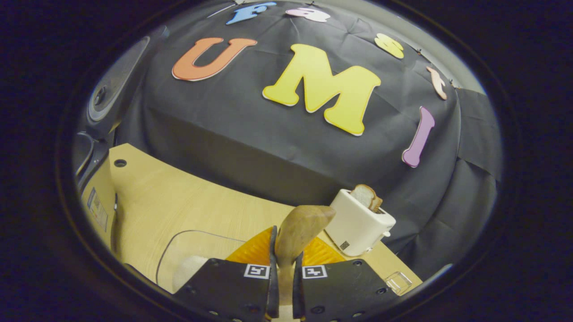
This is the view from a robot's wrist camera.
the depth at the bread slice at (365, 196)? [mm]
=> 383 millimeters
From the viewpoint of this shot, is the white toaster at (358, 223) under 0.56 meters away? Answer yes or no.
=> yes
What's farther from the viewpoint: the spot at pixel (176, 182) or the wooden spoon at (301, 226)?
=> the spot at pixel (176, 182)
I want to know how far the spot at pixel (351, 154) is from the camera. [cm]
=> 44.8 centimeters
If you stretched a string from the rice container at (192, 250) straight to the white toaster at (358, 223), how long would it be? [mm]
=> 385 millimeters
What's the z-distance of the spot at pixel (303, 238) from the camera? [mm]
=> 80 millimeters
